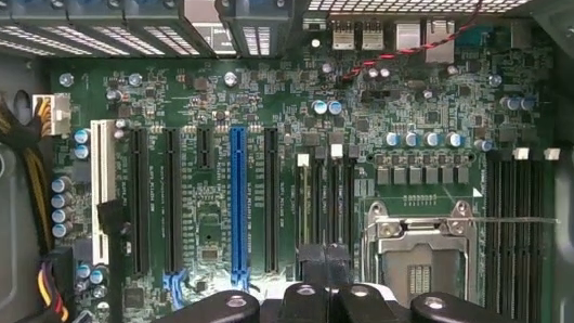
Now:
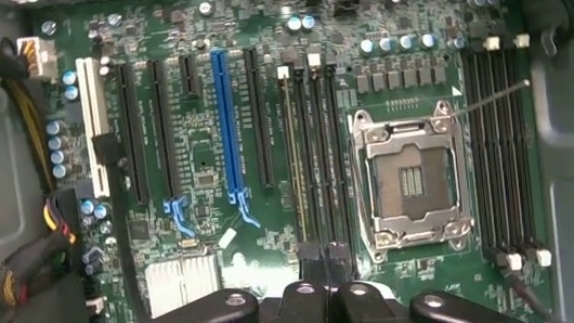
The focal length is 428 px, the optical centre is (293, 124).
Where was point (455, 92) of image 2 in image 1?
[475, 193]
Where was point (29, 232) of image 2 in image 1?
[20, 296]
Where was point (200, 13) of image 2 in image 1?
[225, 83]
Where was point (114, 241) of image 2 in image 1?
[106, 306]
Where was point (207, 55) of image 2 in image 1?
[226, 128]
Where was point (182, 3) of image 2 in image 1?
[207, 70]
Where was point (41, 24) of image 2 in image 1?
[59, 76]
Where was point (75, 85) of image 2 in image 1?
[86, 144]
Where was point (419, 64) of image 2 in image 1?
[442, 161]
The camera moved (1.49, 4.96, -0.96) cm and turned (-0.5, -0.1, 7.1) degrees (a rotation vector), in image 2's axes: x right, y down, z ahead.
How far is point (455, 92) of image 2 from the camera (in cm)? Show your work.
Match in image 1: (475, 193)
Lens distortion: small
Without the rotation = (475, 193) rotated by (0.5, 0.1, -7.1) degrees = (483, 166)
Parallax in y = 166 - 92 = 74 px
Pixels from centre = 166 - 124 = 42 px
Depth = (focal length × move down - pixels from centre × move ahead) / parallax = (428 × 4.96 - 42 × (-0.96)) / 74 = (2122.88 - (-40.32)) / 74 = 2163.2 / 74 = 29.2 cm
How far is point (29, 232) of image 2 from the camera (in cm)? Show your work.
Match in image 1: (20, 296)
Lens distortion: small
Without the rotation = (20, 296) rotated by (0.5, 0.1, -7.1) degrees = (45, 324)
Parallax in y = 324 - 232 = 92 px
Pixels from centre = 324 - 124 = 200 px
Depth = (focal length × move down - pixels from centre × move ahead) / parallax = (428 × 4.96 - 200 × (-0.96)) / 92 = (2122.88 - (-192)) / 92 = 2314.88 / 92 = 25.2 cm
